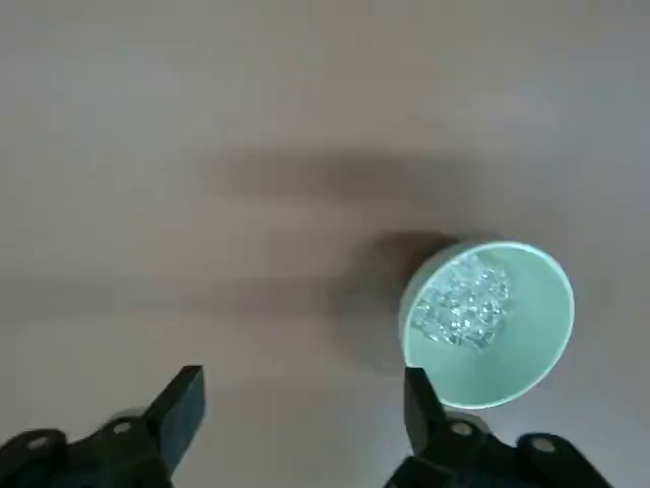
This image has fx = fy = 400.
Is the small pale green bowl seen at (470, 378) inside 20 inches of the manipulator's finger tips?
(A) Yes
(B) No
A
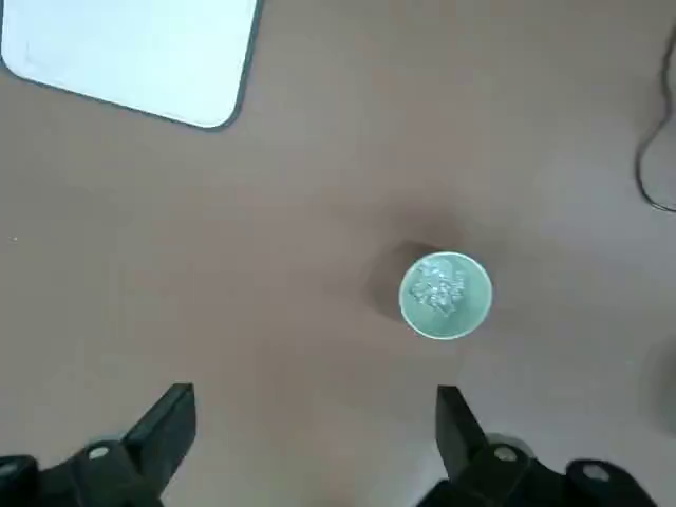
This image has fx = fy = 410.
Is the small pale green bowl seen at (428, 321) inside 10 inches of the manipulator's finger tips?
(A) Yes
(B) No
B
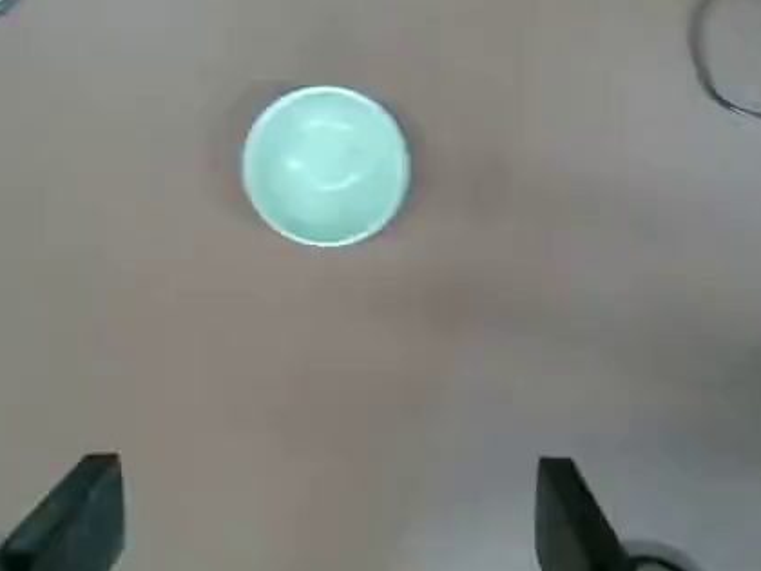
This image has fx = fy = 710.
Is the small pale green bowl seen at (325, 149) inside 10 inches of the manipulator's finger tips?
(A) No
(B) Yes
A
